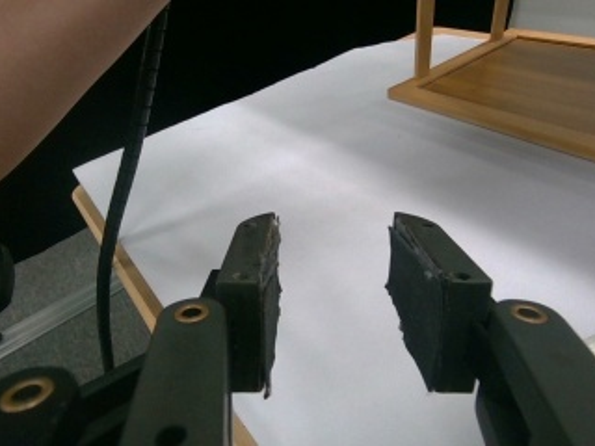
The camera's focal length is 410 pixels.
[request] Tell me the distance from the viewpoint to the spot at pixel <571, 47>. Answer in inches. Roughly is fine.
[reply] Maybe 18in.
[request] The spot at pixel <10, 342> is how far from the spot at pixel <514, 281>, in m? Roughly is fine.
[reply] About 1.29m, straight-line.
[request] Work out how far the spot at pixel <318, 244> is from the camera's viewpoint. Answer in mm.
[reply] 278mm.
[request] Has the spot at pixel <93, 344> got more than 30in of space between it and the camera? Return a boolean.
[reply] true
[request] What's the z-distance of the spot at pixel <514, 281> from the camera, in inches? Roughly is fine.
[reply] Close to 9in.
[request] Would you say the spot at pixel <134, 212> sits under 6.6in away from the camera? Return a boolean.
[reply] false
